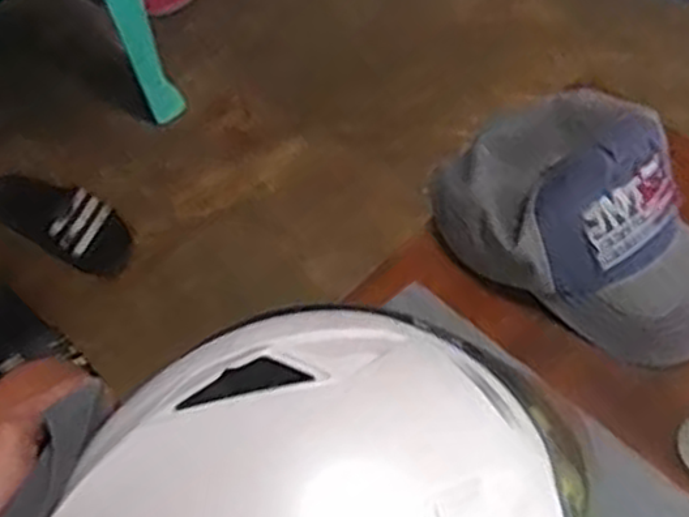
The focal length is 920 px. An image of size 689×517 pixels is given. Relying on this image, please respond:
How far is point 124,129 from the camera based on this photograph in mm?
1453

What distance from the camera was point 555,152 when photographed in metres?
0.75

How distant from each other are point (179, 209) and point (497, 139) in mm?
746

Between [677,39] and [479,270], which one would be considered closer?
[479,270]

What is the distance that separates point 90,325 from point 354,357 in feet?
3.16

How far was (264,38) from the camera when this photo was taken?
1.61 meters

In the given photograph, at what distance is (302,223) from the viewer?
141.8 cm

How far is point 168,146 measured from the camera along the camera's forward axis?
4.813 feet

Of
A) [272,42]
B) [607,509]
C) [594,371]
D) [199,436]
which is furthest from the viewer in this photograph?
[272,42]

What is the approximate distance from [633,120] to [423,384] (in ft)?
1.33

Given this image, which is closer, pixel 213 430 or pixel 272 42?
pixel 213 430

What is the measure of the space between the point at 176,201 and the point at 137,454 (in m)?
1.04

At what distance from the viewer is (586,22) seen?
1.68m

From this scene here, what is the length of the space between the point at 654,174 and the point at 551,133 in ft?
0.29

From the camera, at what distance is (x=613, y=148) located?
0.71m

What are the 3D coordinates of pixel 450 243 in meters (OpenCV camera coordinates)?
(0.085, -0.011, 0.741)

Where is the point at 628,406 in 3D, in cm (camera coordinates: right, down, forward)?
(21.3, 11.2, 69.1)

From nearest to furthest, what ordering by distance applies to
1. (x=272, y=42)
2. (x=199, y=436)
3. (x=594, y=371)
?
1. (x=199, y=436)
2. (x=594, y=371)
3. (x=272, y=42)

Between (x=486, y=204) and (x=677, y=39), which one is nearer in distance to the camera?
(x=486, y=204)

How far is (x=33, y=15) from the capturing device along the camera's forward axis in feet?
5.03

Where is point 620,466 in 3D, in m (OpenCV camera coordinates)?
(0.193, 0.147, 0.641)

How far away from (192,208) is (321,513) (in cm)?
107.6

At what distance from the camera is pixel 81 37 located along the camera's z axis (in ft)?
5.25
